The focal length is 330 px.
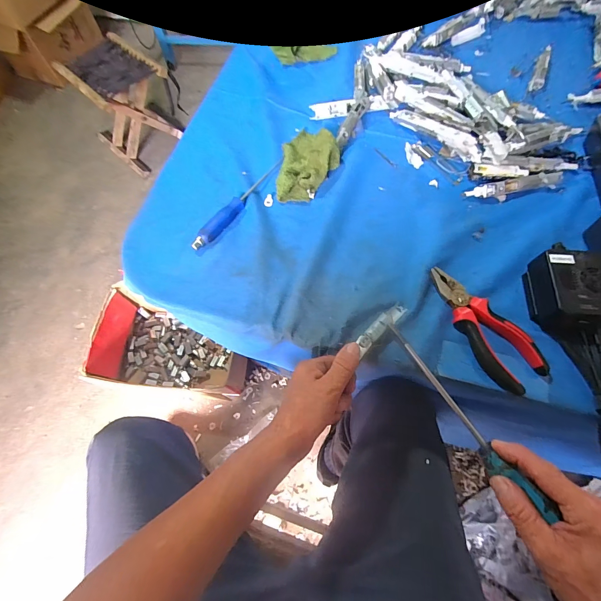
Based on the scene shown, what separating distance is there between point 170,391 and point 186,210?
68.0cm

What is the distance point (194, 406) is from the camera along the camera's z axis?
96.8 cm

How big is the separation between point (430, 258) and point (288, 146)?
0.268 metres

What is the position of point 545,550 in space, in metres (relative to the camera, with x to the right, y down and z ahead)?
(0.190, 0.194, 0.259)

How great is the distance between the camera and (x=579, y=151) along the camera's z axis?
0.490 m

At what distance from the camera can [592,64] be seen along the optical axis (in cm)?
56.2

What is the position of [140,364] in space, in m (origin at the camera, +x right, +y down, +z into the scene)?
(-0.479, 0.191, 1.001)

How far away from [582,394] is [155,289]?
0.487 m

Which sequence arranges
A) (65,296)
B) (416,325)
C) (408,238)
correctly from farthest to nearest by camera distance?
1. (65,296)
2. (408,238)
3. (416,325)

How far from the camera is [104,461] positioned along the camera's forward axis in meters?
0.468

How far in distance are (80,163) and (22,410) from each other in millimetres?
985

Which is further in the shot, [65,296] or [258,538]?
[65,296]

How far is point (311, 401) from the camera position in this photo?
317 millimetres

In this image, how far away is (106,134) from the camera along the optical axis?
4.645 feet

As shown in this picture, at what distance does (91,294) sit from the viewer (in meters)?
1.148

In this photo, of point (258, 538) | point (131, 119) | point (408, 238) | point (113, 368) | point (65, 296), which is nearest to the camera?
point (408, 238)

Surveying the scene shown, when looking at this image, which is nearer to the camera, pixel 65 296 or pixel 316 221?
pixel 316 221

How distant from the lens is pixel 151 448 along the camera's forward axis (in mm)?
485

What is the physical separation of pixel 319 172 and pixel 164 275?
0.799ft

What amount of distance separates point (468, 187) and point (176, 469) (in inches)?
22.92

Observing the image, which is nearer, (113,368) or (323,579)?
(323,579)

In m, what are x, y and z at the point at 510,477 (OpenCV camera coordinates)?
(0.189, 0.159, 0.301)

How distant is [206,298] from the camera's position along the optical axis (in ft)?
1.346
